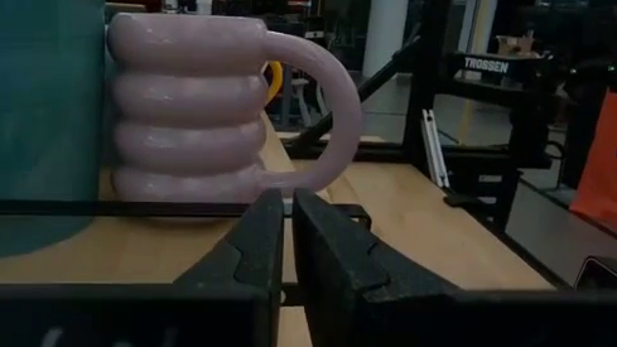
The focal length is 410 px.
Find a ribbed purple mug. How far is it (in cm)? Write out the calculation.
Location: (191, 110)
Edges: (117, 108), (361, 108)
Size in the image = 361 − 117 = 244 px
Real size ≈ 11.9 cm
Depth = focal length × real size ÷ size in the image = 410 × 11.9 ÷ 244 = 20.0 cm
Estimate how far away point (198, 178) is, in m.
0.200
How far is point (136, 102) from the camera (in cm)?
19.0
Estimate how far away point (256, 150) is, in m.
0.213
